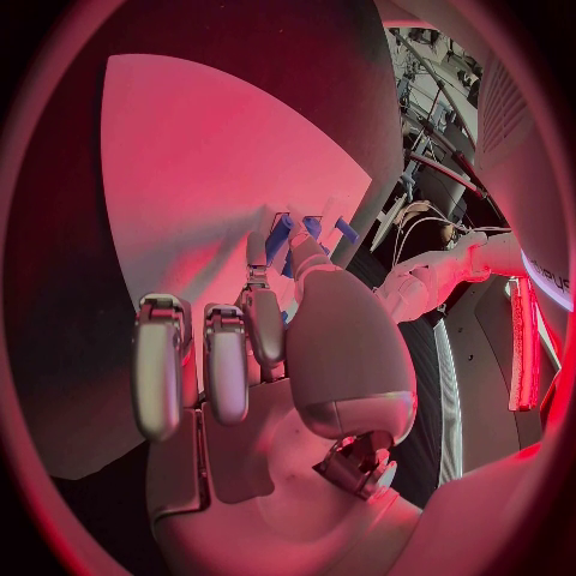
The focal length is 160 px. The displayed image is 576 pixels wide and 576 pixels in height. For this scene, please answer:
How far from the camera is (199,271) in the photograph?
4.63 inches

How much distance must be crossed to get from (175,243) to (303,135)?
0.378 feet

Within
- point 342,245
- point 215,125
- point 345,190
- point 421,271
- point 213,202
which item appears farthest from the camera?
point 342,245

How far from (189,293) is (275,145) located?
0.11 m

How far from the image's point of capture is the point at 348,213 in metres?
0.29

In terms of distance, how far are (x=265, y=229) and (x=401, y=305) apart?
12.32 inches

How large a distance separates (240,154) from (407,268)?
402 mm

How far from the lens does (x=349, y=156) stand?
0.574 ft

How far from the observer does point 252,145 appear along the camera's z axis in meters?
0.09

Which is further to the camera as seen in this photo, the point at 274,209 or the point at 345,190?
the point at 345,190

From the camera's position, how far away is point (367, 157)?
21.6cm

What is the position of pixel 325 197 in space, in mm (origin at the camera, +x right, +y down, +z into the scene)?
(54, -93, 191)

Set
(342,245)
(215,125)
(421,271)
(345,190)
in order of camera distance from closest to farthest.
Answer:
(215,125) < (345,190) < (421,271) < (342,245)

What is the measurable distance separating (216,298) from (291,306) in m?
0.25

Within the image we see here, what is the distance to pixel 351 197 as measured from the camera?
9.90 inches

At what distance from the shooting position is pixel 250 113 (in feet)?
0.24

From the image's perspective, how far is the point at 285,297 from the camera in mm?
305

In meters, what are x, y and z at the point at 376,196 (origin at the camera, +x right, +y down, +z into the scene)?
(0.266, -0.211, 0.392)

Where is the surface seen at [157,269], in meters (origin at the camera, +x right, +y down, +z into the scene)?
(-0.082, -0.010, 0.086)

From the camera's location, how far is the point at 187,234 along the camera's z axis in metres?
0.09

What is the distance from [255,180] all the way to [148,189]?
0.07m

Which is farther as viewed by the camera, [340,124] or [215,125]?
[340,124]

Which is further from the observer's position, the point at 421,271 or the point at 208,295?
the point at 421,271
